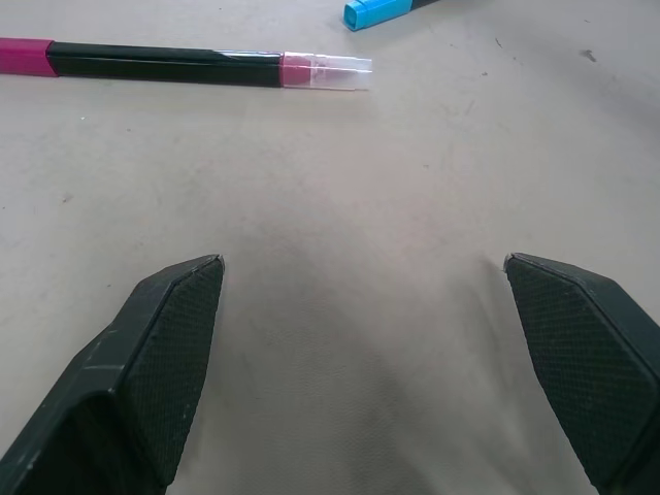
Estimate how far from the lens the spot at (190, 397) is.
Looks like 75mm.
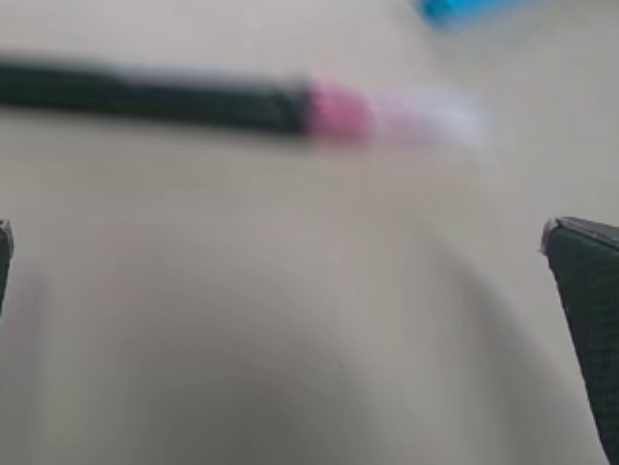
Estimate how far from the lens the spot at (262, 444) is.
Looks like 109mm.
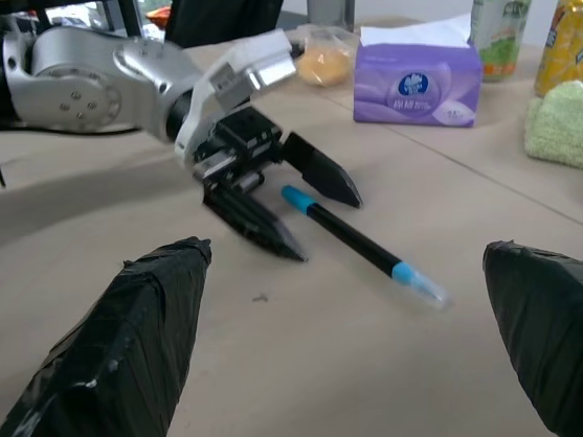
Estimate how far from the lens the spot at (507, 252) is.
Looks like 89mm.
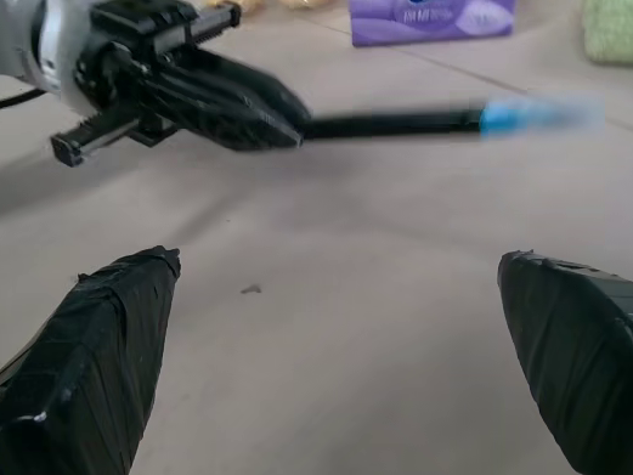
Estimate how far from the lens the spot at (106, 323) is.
Looks like 67mm.
